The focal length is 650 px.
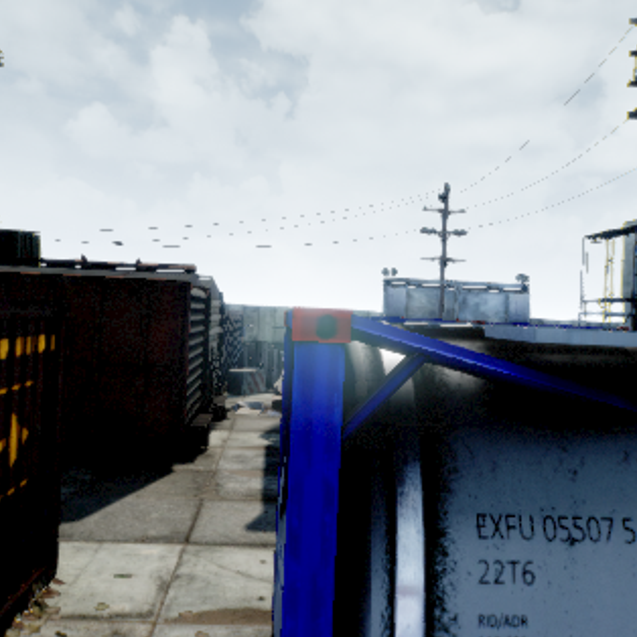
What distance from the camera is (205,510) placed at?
31.8 feet

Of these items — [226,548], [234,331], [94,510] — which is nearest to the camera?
[226,548]

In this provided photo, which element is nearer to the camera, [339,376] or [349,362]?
[339,376]

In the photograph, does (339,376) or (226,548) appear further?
(226,548)

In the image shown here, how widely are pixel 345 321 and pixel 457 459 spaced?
813 millimetres

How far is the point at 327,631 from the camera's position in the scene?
252 cm

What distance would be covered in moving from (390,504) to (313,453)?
0.44 meters

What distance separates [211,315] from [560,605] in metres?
14.2

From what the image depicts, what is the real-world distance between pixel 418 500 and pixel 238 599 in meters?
4.78

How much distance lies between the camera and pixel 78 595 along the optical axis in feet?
21.9

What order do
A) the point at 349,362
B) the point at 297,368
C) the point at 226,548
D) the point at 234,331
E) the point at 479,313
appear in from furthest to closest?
the point at 479,313 → the point at 234,331 → the point at 226,548 → the point at 349,362 → the point at 297,368

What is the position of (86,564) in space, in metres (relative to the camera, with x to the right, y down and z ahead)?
(-2.67, 2.85, 7.46)

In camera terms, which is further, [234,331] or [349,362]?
[234,331]

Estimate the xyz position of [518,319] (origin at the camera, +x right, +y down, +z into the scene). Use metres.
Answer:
(15.81, 0.18, 51.63)

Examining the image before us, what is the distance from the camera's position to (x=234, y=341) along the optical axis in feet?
93.0

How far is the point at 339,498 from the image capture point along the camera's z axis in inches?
110

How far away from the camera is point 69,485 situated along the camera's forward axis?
1063 cm

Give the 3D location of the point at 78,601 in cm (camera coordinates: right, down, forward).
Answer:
(-242, 286, 653)

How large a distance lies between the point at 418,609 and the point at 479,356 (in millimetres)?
1048

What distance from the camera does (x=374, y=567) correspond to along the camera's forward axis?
2.61m

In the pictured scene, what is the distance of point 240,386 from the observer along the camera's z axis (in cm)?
2293

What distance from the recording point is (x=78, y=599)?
6579mm

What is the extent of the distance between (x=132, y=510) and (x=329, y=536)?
7.80m
